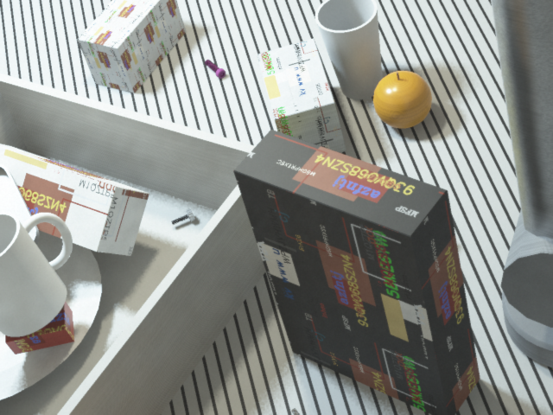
> Please determine how far apart the box at pixel (363,270) and the cup at pixel (352,45) are. Answer in centimeters. Roughly is fine.
About 44 centimeters apart.
> how much further back is the cup at pixel (352,45) compared to the spot at pixel (469,353)
Answer in centimeters. Roughly is fine.
28 centimeters behind.
> camera to the spot at pixel (123,162) distance pls
Answer in centimeters. Roughly is fine.
Approximately 159 centimeters.
> Which is farther from the spot the photo was taken from, the box at pixel (363,270) or the spot at pixel (492,169)?
The spot at pixel (492,169) is the more distant one.
> what depth is the spot at pixel (226,54) at
Answer in centimeters. Roughly is fine.
Looks like 175 centimeters.
> Is the spot at pixel (171,347) farther from the camera than the spot at pixel (162,20), or is it the other way around?
The spot at pixel (162,20) is more distant.
> How much is the distance from the spot at pixel (469,353) to the spot at pixel (492,169)? Answer in centimeters. Roughly is fine.
Just about 29 centimeters.
